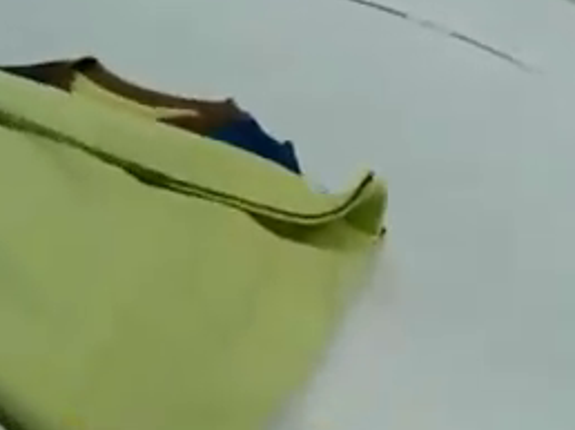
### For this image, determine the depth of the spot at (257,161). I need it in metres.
0.248 metres

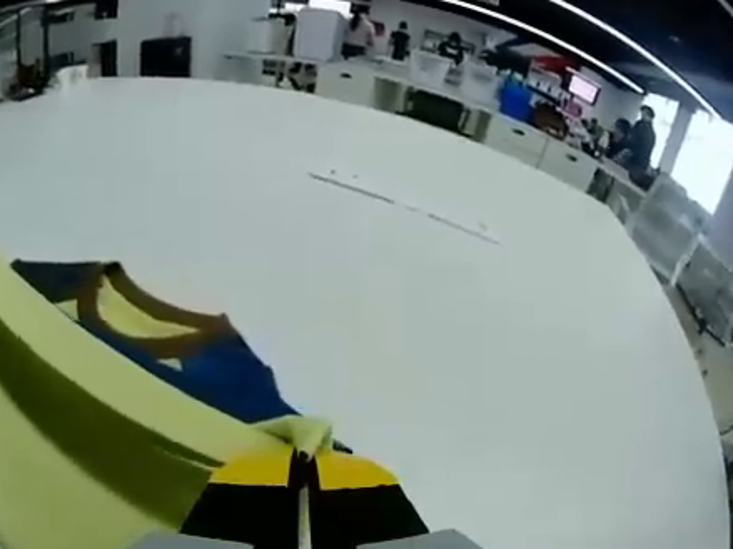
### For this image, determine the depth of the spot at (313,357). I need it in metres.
0.245 metres

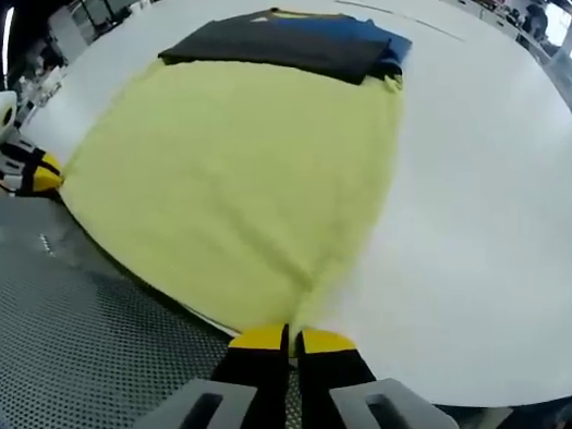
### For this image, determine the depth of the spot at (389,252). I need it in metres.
0.126 metres

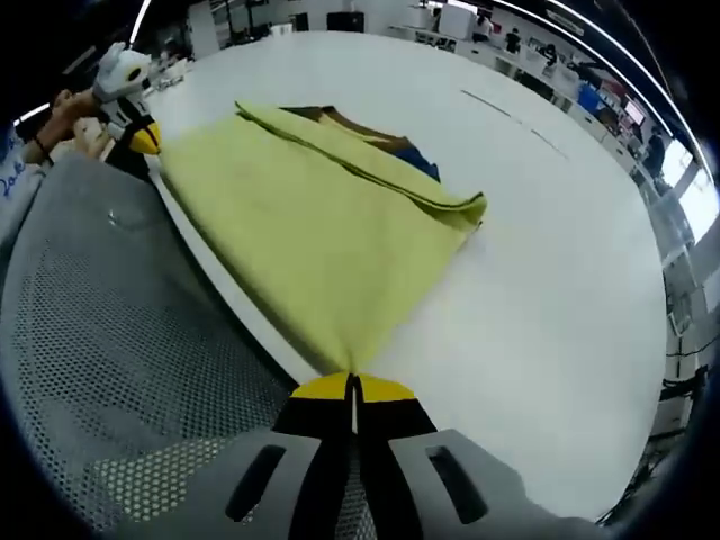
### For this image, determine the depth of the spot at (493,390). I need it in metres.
0.131 metres

